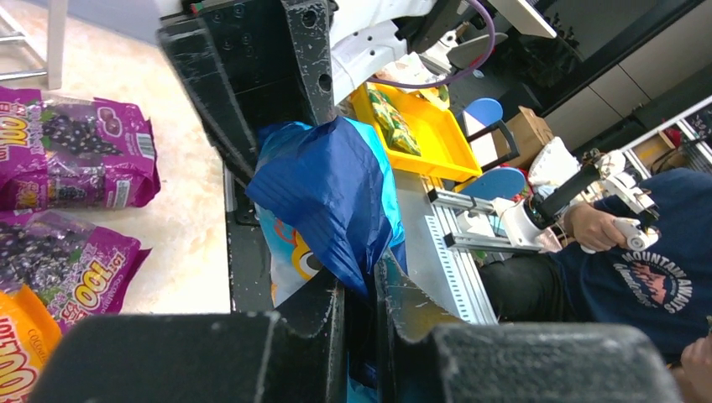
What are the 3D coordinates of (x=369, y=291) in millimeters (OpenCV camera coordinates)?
(2, 27, 109)

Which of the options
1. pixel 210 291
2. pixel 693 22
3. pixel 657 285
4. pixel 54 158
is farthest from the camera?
pixel 693 22

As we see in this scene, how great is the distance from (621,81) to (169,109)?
179.58 inches

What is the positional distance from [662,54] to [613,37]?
529 millimetres

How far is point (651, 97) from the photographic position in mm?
3726

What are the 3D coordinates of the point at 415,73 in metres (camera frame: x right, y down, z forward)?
(0.146, -0.355, 1.002)

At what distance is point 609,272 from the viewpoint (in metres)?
0.98

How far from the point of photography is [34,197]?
0.37 m

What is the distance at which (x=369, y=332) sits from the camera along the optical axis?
10.9 cm

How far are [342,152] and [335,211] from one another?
2.2 centimetres

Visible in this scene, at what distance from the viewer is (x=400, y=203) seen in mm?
823

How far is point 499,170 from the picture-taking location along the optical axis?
54.76 inches

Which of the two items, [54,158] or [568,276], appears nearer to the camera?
[54,158]

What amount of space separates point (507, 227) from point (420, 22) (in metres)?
0.72

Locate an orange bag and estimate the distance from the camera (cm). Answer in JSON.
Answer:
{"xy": [20, 353], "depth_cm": 3.2}

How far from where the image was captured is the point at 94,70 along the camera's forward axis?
21.43 inches

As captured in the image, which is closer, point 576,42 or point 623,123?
point 623,123

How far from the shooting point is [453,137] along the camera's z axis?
42.84 inches
